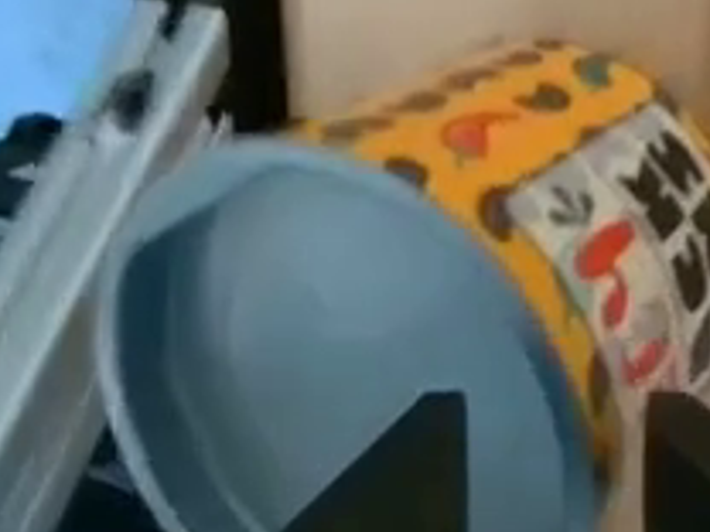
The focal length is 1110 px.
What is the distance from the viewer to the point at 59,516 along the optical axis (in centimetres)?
18.7

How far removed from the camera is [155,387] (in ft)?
0.48

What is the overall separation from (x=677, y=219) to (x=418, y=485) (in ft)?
0.21

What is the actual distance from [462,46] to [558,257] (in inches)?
2.46

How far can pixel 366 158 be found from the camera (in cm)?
11.3

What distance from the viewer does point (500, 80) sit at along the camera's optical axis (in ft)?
0.45

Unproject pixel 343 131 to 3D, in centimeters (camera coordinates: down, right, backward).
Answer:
(-1.5, -0.1, -11.9)

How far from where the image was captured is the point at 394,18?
17.2 centimetres

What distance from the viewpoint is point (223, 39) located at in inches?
7.54

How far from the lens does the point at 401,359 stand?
13.4 cm

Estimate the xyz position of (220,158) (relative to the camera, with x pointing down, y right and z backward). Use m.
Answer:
(-0.012, -0.014, -0.121)

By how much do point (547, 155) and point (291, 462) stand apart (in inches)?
2.14

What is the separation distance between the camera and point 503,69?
0.14 m

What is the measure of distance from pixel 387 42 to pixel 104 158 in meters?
0.05

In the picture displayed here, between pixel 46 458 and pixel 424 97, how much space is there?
9.3 centimetres

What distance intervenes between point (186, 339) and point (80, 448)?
0.162ft

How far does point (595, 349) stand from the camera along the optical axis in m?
0.11

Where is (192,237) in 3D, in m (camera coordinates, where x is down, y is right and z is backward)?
(-0.004, -0.019, -0.137)
